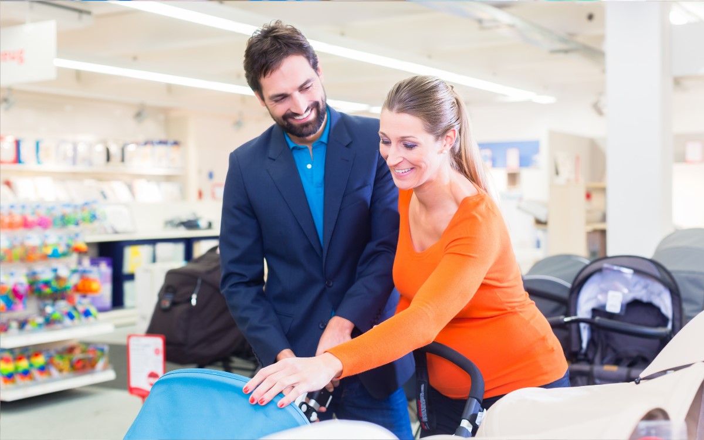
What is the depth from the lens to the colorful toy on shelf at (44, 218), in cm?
460.5
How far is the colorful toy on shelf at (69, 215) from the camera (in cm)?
473.8
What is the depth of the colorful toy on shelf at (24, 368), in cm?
456.2
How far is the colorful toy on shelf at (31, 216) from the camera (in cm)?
454.3
